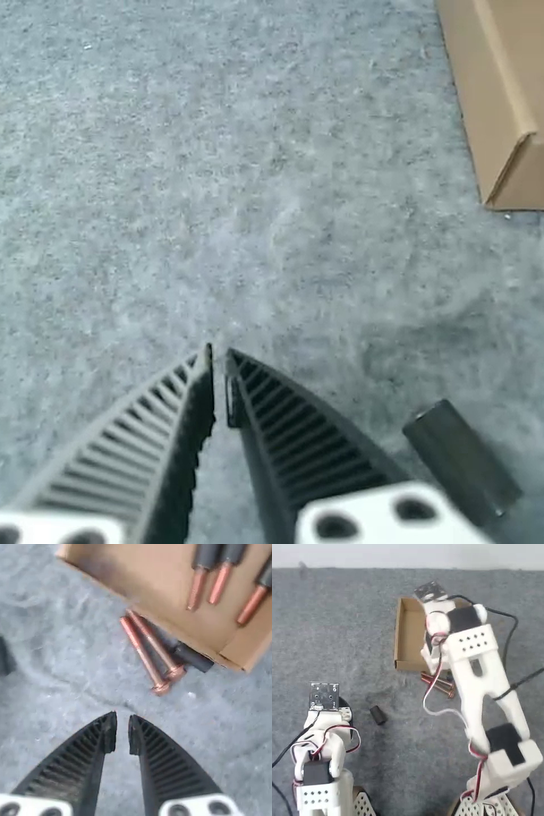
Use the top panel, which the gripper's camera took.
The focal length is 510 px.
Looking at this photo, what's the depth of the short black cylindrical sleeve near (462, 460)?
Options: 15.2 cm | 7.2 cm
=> 15.2 cm
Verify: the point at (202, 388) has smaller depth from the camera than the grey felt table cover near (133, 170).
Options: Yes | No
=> Yes
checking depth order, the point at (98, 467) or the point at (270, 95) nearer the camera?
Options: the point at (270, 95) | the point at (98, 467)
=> the point at (98, 467)
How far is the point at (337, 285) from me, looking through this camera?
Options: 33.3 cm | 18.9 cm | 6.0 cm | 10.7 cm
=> 18.9 cm
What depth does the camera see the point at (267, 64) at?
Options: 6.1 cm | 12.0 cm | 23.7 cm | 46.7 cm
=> 23.7 cm
